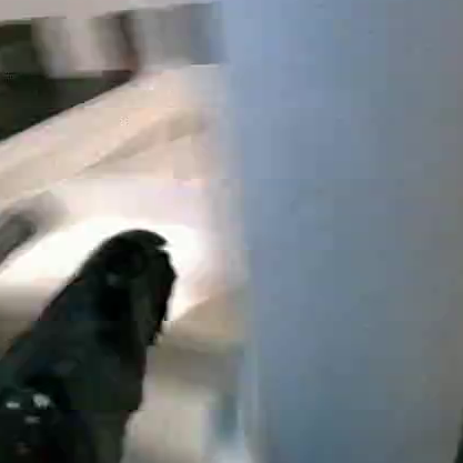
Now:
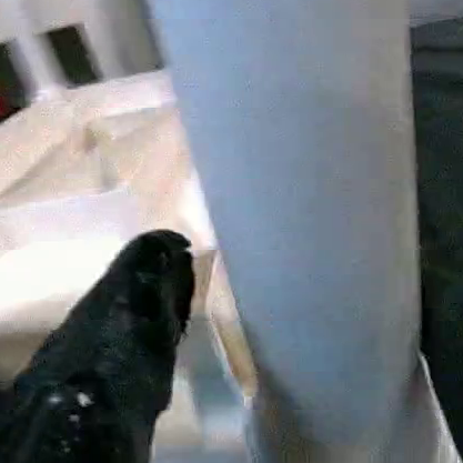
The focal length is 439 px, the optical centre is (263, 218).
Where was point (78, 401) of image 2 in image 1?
on the gripper
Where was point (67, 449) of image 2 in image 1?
on the gripper
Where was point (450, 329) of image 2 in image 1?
on the gripper
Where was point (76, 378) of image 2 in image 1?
on the gripper
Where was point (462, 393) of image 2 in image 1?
on the gripper
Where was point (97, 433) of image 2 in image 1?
on the gripper
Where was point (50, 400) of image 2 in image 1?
on the gripper
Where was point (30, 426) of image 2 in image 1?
on the gripper
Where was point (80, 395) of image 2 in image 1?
on the gripper
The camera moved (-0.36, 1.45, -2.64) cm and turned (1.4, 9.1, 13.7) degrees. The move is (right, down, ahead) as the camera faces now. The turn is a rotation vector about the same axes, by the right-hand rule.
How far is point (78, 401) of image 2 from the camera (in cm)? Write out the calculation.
Match in image 1: it moves with the camera, so can't triangulate
Depth by eye ≈ 4.8 cm
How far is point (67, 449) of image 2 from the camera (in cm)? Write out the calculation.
Match in image 1: it moves with the camera, so can't triangulate
Depth by eye ≈ 4.5 cm
